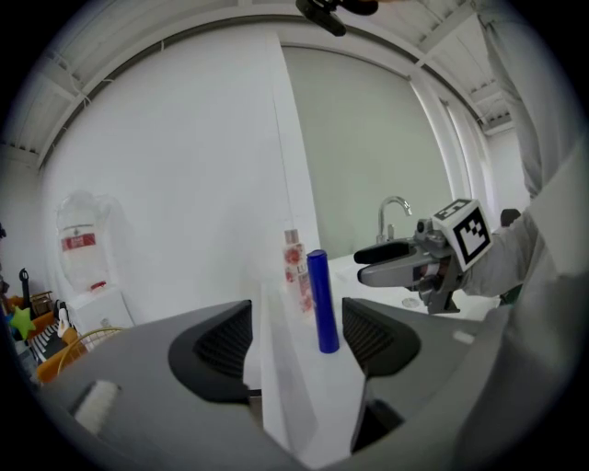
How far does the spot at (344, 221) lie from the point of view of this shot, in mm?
701 mm
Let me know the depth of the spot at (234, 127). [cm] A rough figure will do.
46 cm
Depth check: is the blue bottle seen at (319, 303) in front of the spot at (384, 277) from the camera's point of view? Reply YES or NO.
NO
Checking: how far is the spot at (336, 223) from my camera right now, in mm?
693 mm
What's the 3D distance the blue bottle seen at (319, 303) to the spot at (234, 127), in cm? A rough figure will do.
67 cm
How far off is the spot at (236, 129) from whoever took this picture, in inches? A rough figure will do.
18 in
